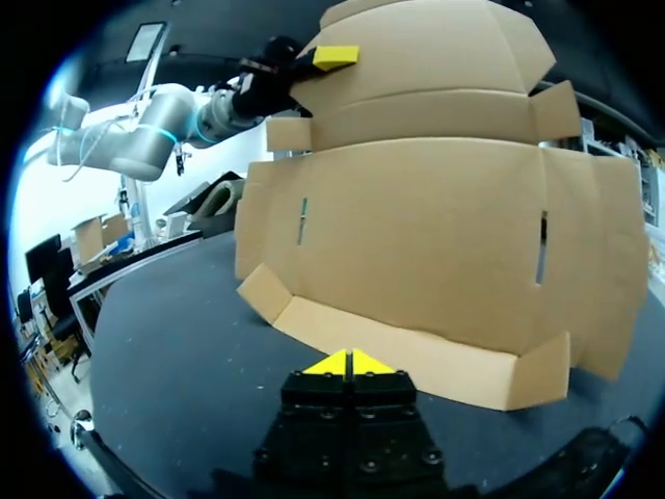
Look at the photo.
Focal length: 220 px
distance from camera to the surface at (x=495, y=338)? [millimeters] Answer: Roughly 110 mm.
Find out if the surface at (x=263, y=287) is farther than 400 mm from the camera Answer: No.
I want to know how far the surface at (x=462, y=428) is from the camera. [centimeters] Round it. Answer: Roughly 8 cm.
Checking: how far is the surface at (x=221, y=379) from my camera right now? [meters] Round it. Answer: Roughly 0.12 m.
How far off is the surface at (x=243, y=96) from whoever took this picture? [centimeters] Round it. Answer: Roughly 19 cm.
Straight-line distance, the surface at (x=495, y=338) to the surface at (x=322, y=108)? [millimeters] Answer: Roughly 235 mm.
